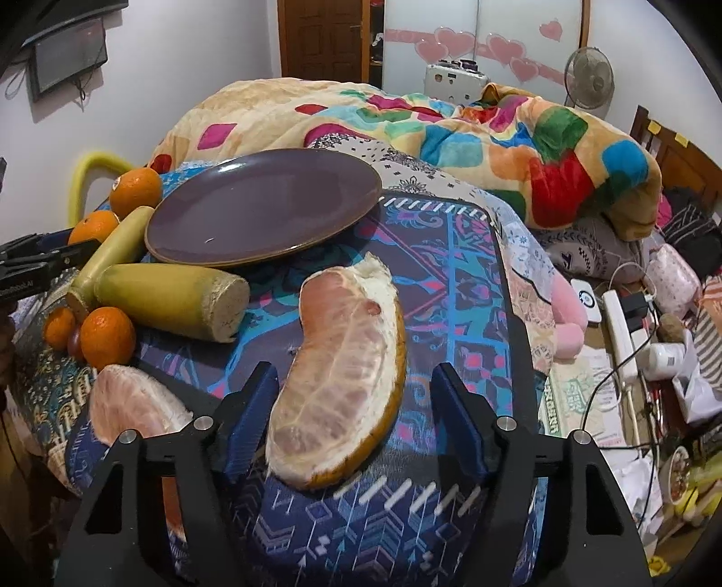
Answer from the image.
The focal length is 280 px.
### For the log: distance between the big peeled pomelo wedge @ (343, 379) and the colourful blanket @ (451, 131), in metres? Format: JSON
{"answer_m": 0.565}

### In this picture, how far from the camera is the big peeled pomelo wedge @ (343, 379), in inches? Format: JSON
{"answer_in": 3.8}

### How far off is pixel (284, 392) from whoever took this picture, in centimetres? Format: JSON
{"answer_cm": 10.0}

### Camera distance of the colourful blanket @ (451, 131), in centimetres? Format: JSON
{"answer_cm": 47.0}

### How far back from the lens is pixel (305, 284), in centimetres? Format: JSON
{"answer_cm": 13.8}

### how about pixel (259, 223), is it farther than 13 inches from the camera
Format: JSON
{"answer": false}

